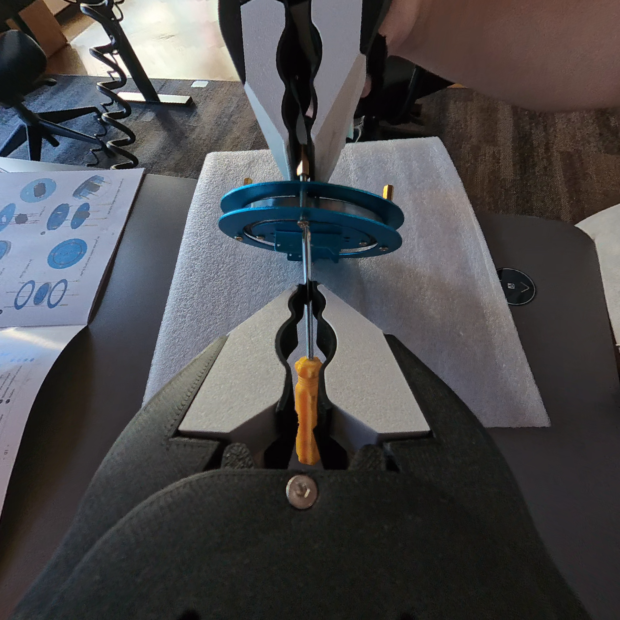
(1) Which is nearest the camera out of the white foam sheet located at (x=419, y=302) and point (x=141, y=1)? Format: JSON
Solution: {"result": "white foam sheet located at (x=419, y=302)"}
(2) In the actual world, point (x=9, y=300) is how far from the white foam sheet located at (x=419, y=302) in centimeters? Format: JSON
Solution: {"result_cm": 38.2}
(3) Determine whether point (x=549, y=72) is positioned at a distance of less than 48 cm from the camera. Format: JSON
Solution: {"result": true}
